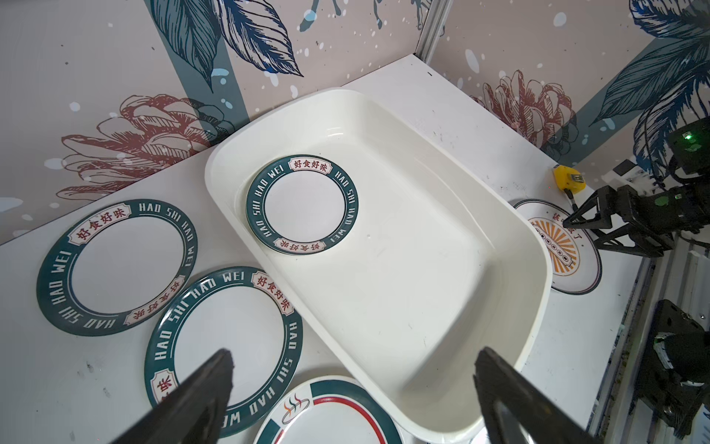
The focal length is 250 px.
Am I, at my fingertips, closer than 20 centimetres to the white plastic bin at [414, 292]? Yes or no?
no
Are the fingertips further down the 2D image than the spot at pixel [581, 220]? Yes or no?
yes
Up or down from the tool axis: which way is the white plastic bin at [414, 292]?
down
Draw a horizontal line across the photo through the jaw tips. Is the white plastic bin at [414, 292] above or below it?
above
